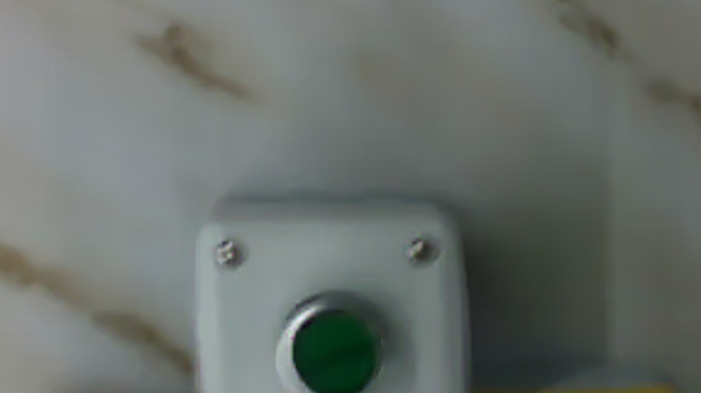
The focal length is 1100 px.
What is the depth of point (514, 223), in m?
0.372
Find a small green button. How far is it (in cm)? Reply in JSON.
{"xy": [338, 338], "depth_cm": 30.0}
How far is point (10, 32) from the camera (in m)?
0.367
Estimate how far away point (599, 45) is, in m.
0.368
